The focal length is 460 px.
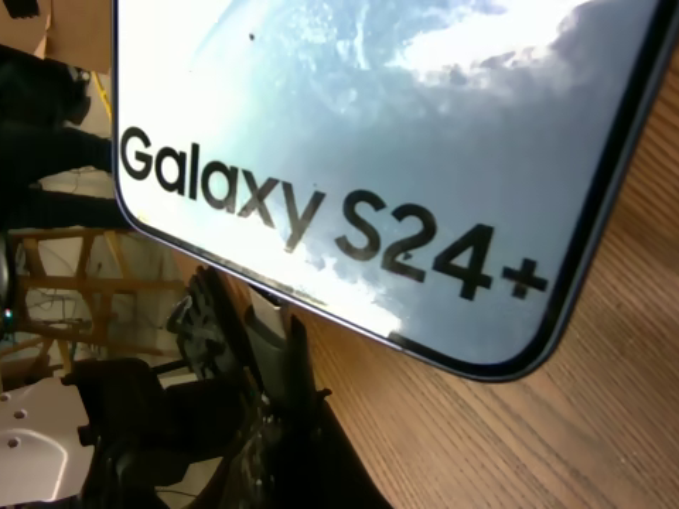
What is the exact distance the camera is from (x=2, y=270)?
165.3 centimetres

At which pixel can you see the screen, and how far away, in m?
(392, 142), 0.054 m

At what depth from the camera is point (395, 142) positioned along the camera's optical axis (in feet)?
0.178

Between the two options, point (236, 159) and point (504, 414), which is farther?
point (504, 414)

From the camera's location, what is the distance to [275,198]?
0.205ft

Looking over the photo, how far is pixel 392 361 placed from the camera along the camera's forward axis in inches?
13.13

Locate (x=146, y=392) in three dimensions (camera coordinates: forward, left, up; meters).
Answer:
(0.320, 0.139, -0.099)

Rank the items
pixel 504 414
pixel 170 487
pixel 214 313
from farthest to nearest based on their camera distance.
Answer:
pixel 214 313 > pixel 170 487 > pixel 504 414

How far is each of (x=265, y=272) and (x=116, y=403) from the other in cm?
29.1

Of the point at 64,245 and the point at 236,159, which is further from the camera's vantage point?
the point at 64,245

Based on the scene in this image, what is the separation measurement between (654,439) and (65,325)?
2.420m

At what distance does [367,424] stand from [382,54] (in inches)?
12.97

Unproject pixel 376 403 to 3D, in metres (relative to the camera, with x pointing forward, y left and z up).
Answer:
(0.341, -0.027, -0.110)

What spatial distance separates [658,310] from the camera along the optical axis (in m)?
0.232

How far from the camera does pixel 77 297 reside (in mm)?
2226

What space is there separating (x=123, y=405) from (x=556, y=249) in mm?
321

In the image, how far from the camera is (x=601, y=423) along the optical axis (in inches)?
9.67

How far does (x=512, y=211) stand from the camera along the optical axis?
0.050m
